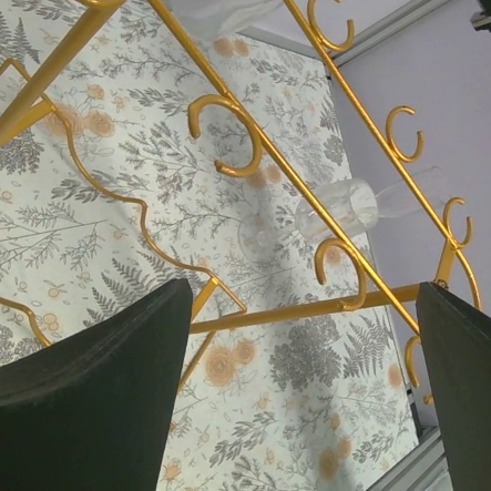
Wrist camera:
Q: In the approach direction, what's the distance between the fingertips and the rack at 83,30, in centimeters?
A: approximately 15.5 cm
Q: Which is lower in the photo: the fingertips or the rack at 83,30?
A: the fingertips
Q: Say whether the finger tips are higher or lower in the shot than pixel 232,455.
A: higher
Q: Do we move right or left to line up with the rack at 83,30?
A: left
